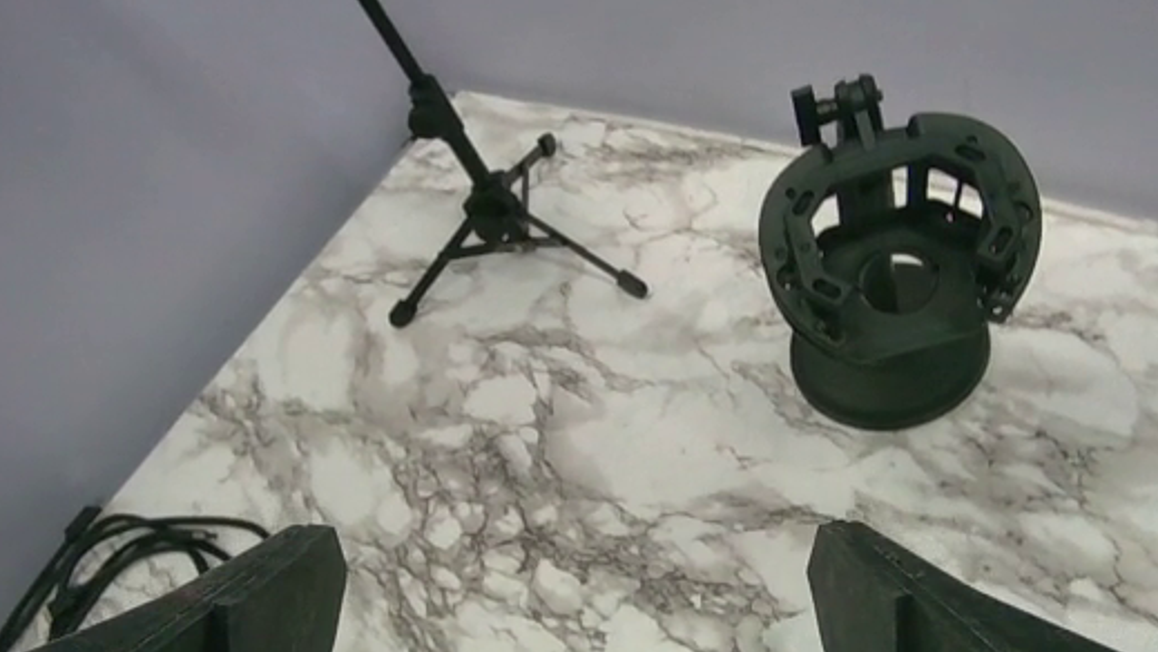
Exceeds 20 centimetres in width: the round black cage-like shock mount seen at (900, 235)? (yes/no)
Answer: No
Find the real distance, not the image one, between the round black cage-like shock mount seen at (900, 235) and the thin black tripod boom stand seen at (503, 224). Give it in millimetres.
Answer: 310 millimetres
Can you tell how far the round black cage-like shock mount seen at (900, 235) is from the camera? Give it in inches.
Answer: 14.9 inches
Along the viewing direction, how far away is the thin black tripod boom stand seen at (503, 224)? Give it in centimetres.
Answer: 60.8 centimetres
